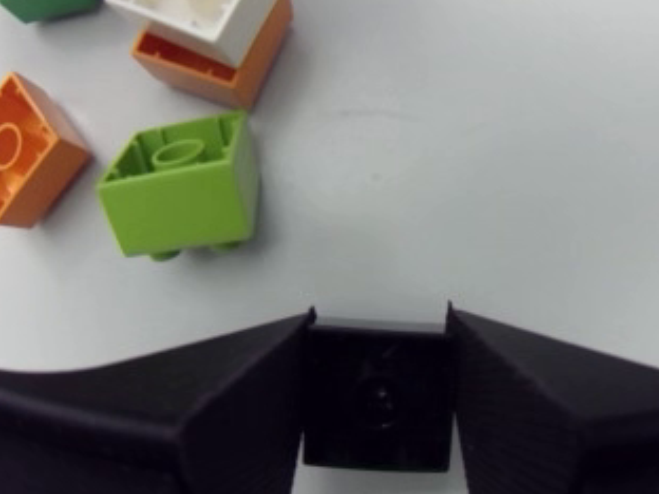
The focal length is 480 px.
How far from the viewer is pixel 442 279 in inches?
4.93

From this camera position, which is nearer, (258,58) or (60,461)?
(60,461)

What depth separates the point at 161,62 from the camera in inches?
4.25

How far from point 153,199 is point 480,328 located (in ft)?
0.234

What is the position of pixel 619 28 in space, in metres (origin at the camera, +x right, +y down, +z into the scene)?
(0.095, -0.071, 0.125)

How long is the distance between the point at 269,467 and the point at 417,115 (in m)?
0.097

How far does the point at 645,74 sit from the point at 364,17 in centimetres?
9.4

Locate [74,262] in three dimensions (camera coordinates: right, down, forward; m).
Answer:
(-0.077, 0.006, 0.130)

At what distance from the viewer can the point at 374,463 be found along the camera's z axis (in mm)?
95

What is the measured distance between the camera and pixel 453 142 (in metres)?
0.126

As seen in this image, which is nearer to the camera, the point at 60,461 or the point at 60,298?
the point at 60,461

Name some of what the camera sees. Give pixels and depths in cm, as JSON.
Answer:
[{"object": "lime brick", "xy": [182, 186], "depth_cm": 9.6}, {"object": "small black brick", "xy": [381, 395], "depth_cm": 9.4}, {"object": "orange brick", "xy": [20, 148], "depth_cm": 11.1}]

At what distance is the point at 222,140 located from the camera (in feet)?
0.385

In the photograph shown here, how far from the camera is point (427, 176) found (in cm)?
12.6

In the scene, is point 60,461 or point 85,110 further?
point 85,110

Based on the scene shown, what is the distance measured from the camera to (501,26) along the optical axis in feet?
0.416

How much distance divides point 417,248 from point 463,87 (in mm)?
48

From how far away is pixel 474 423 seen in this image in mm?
78
